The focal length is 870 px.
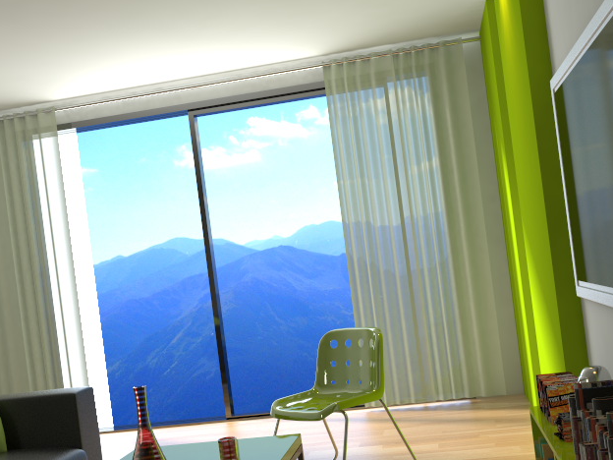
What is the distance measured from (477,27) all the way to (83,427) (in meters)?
3.85

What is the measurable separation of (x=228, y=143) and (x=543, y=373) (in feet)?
28.7

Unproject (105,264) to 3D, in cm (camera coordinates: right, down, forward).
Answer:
(-291, 50, 1251)

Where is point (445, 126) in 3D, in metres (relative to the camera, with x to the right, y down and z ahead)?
(1.00, -0.75, 6.37)

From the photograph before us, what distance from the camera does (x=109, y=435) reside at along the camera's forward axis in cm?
665

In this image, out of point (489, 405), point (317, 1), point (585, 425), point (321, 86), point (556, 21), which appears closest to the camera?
point (585, 425)

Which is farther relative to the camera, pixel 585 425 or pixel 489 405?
pixel 489 405

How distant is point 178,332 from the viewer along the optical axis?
12.8m

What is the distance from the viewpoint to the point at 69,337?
671 centimetres

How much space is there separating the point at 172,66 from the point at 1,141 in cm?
168

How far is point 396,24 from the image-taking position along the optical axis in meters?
5.88

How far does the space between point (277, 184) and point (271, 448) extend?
933 cm

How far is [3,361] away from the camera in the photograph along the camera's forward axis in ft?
22.4

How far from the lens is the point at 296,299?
42.2 feet

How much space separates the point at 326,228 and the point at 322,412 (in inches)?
345

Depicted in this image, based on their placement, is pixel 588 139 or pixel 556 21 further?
pixel 556 21

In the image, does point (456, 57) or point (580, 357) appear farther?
point (456, 57)

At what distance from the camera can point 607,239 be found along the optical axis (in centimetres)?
297

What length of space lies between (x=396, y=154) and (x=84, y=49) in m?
2.31

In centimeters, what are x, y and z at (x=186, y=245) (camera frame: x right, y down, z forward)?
(-179, 23, 1287)

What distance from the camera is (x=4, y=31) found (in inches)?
193

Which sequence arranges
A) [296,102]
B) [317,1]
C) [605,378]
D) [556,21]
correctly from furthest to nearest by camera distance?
[296,102] → [317,1] → [556,21] → [605,378]

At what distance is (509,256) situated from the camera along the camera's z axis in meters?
6.18
